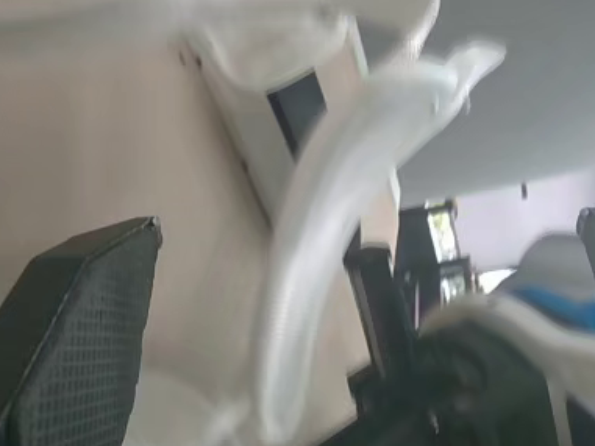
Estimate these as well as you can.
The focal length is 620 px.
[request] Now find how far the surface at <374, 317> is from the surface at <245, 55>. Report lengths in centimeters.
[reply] ~12.2 centimeters
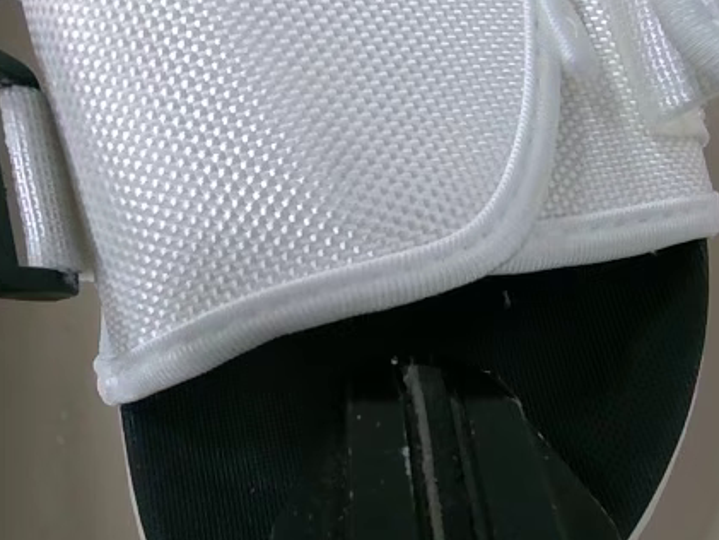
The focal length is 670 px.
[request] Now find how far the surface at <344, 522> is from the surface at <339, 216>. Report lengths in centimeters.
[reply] ~3.2 centimeters
